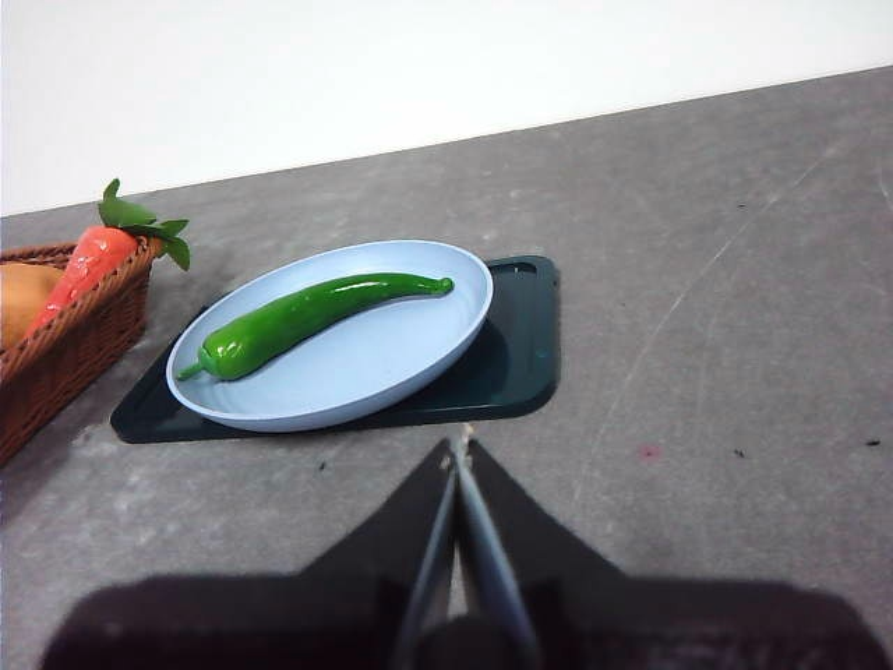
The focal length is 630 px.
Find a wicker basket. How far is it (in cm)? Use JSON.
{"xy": [53, 363], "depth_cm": 38.4}
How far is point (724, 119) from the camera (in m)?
0.60
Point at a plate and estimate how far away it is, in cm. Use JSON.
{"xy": [377, 356], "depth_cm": 37.8}
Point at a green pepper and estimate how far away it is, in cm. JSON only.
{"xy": [240, 348], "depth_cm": 37.3}
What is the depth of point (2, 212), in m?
0.84
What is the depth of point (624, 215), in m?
0.48
